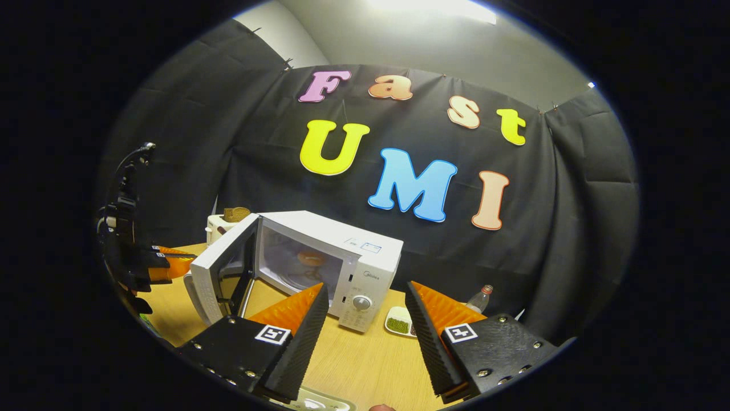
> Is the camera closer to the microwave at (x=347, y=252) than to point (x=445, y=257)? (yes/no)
Yes
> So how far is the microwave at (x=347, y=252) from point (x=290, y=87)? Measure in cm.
123.7 cm
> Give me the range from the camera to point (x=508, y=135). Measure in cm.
65.9 cm
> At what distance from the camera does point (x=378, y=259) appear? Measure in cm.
37.3 cm
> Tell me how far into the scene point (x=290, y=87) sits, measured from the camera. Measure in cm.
88.9 cm
